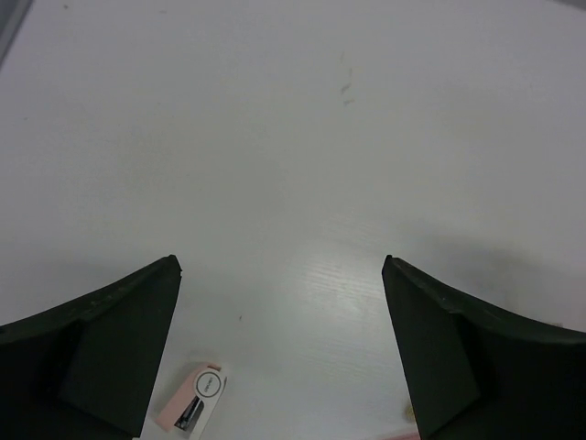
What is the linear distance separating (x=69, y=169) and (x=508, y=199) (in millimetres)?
473

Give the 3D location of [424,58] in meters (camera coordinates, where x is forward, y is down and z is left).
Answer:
(0.430, -0.196, -0.155)

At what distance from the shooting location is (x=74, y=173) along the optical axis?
13.95 inches

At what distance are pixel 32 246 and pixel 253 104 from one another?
25.8 cm

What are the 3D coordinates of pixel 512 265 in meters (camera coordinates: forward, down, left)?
(0.391, 0.049, -0.237)

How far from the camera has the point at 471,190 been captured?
403mm

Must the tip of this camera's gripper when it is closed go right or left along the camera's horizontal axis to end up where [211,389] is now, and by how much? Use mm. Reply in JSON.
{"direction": "left", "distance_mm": 66}

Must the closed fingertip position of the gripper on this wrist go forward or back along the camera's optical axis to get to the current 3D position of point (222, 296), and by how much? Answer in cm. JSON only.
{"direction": "forward", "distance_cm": 19.8}

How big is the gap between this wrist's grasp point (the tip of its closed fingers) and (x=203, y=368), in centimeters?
22.5

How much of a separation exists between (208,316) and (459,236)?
0.905 feet

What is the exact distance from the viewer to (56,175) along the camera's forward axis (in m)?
0.352

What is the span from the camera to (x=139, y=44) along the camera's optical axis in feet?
1.282

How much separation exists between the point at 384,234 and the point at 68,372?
1.098 ft

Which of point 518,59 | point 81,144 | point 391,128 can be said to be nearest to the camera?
point 81,144

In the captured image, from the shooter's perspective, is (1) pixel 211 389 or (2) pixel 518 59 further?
(2) pixel 518 59

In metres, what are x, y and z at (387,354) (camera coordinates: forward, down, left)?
(0.355, 0.133, -0.091)

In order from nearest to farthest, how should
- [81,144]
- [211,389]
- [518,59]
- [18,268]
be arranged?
[211,389] → [18,268] → [81,144] → [518,59]

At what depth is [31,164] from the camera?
351 mm

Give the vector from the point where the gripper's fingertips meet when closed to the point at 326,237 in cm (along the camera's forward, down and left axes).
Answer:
(22.2, -0.1, -3.8)

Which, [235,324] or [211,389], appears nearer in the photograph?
[211,389]

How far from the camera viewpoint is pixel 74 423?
8.0cm

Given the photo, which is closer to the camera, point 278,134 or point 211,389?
point 211,389

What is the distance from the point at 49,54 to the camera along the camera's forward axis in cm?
37.6

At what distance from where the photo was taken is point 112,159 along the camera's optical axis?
361 mm

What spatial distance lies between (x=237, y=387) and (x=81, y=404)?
0.902ft

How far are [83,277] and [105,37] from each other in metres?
0.259

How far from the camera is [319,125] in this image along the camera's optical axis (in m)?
0.396
